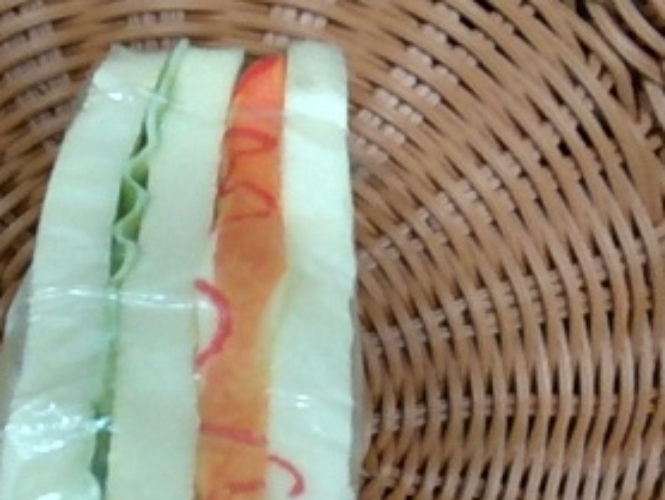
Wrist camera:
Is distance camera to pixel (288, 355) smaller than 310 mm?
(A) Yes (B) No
A
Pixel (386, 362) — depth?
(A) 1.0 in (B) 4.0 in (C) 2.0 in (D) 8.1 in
D
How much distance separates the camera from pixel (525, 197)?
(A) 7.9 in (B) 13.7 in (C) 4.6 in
A
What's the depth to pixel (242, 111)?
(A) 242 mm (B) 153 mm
B
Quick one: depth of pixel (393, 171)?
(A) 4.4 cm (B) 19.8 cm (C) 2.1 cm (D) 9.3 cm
B
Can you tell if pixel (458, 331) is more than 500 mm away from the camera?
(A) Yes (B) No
B
